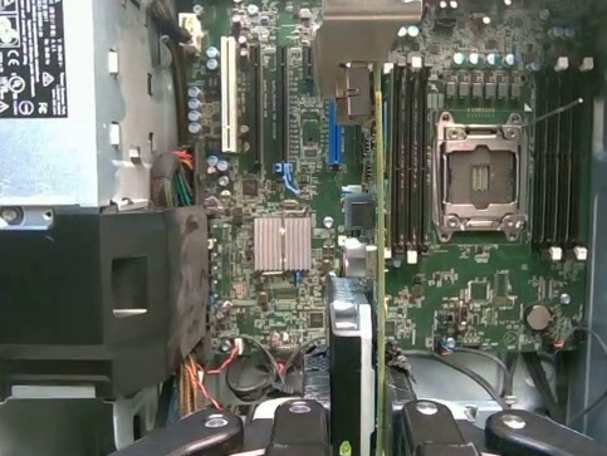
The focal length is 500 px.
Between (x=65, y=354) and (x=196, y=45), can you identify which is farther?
(x=196, y=45)

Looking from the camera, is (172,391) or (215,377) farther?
(215,377)

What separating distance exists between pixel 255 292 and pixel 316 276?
50 millimetres

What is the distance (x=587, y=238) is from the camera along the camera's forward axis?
1.267ft

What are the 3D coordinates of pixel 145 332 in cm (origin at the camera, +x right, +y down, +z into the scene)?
(-8.6, 5.7, 27.5)

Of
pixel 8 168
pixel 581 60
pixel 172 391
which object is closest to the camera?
pixel 8 168

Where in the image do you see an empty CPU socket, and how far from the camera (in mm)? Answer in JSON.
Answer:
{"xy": [480, 176], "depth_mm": 385}

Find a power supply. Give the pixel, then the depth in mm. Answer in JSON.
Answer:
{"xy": [24, 49], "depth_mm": 244}

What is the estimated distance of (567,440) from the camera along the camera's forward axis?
0.09 m

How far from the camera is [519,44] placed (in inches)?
14.86

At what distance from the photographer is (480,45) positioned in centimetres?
37.8

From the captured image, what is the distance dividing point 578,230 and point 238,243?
0.899ft

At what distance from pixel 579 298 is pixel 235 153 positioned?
304 millimetres

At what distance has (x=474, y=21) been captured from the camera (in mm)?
376

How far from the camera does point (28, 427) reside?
304 millimetres

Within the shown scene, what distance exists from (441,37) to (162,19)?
0.21 meters

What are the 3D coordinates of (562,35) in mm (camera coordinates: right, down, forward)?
(204, -152, 374)

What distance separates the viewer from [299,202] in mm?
392

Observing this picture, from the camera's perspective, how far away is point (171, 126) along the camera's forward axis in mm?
374

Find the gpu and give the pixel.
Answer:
(365,288)

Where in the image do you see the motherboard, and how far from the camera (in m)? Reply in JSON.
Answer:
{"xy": [282, 162], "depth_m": 0.385}

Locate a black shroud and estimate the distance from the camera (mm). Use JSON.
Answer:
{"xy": [81, 288], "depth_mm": 252}
